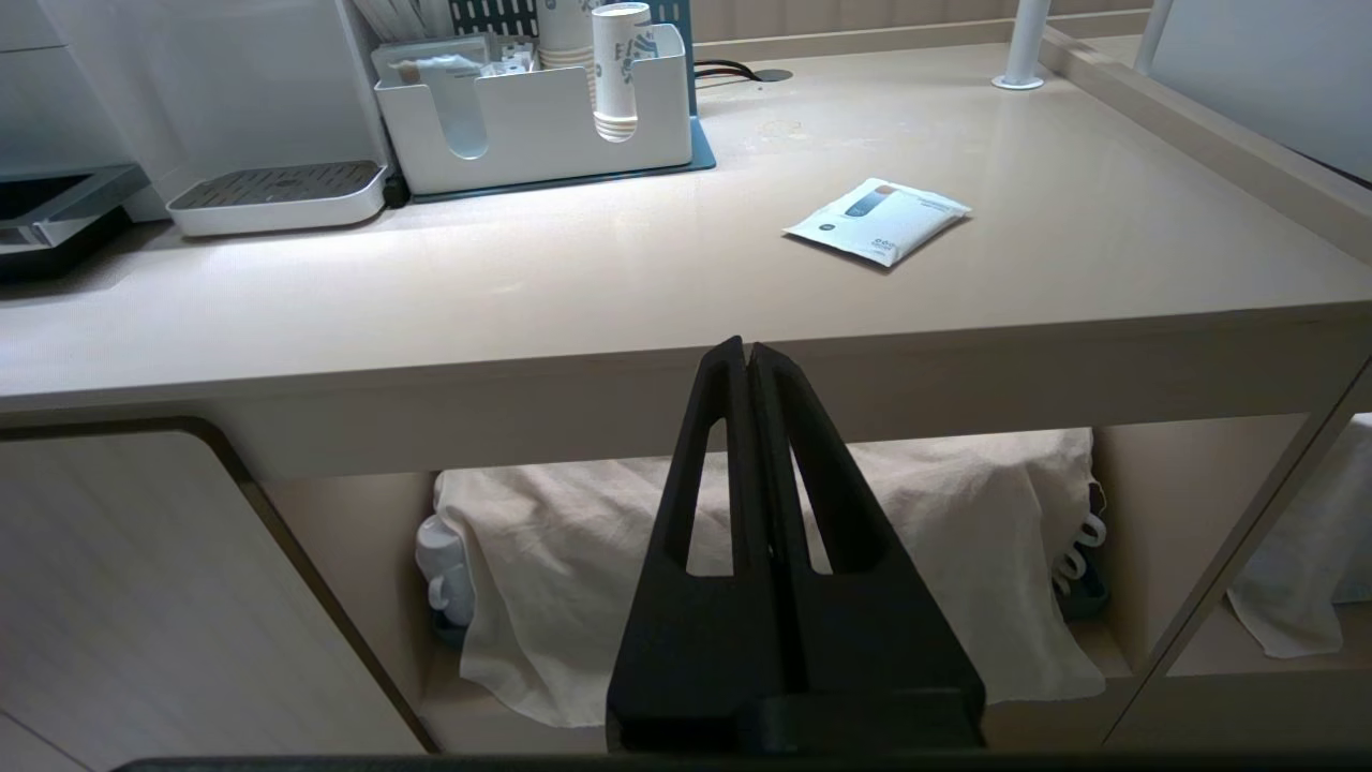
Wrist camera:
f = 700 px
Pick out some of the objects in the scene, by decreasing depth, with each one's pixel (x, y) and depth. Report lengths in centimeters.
- beige cloth: [556, 551]; 77.1 cm
- beige cloth: [1316, 557]; 74.9 cm
- blue tray: [703, 158]; 69.9 cm
- white plastic organizer box: [538, 125]; 64.2 cm
- white paper cup: [623, 34]; 61.4 cm
- white sachet packet: [881, 222]; 55.2 cm

